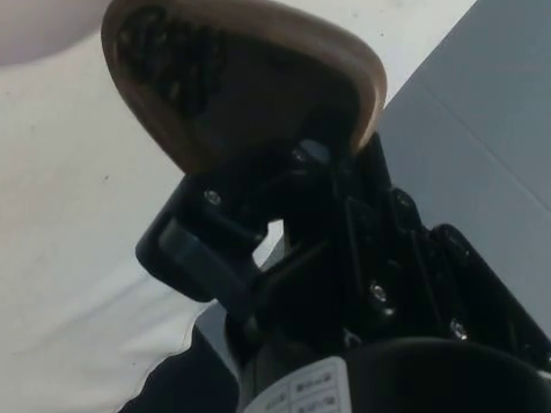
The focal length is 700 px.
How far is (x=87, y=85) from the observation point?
40.6cm

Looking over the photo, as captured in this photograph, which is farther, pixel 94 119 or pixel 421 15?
pixel 421 15

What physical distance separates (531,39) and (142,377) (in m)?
0.81

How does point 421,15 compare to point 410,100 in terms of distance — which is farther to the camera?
point 410,100

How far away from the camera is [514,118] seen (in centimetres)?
120.9

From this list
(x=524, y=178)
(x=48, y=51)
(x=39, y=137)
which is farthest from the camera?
(x=524, y=178)

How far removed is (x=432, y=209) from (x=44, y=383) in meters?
0.80

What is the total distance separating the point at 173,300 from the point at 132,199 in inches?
11.64

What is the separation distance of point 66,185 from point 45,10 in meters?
0.21

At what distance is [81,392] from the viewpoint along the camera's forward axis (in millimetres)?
869

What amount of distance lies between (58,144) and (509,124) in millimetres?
947

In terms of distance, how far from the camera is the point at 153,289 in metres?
0.75

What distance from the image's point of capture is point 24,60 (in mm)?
275

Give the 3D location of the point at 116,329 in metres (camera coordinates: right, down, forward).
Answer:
(-0.177, 0.136, 0.772)

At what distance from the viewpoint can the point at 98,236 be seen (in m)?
0.57

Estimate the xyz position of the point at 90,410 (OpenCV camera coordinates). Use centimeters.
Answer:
(-25.6, 28.2, 95.8)

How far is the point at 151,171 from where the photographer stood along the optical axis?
540mm

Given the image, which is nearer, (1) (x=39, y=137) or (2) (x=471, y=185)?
(1) (x=39, y=137)

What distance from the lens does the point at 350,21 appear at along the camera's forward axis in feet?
1.84

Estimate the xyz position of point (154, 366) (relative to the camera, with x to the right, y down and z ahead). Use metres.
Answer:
(-0.176, 0.232, 1.009)

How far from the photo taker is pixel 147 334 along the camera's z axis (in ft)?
2.85

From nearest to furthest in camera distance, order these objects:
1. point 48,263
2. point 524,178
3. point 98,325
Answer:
1. point 48,263
2. point 98,325
3. point 524,178

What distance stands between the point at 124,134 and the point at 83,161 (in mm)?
32
